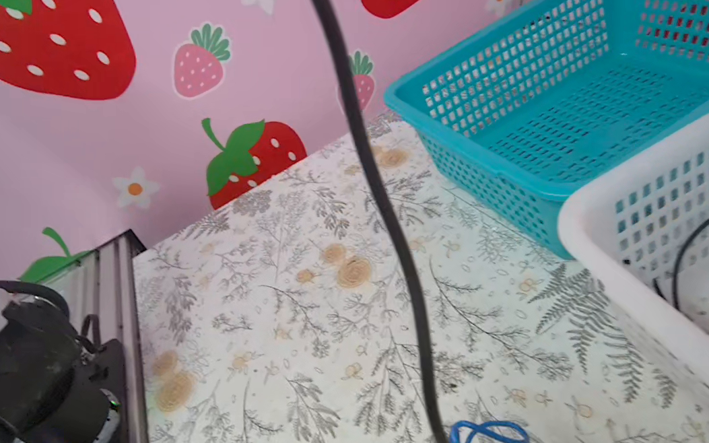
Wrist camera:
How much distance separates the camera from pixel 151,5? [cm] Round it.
55 cm

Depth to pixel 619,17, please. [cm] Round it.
56 cm

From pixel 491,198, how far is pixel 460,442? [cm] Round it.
21 cm

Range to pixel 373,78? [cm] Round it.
72 cm

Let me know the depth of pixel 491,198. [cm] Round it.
43 cm

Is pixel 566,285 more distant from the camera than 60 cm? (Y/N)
N

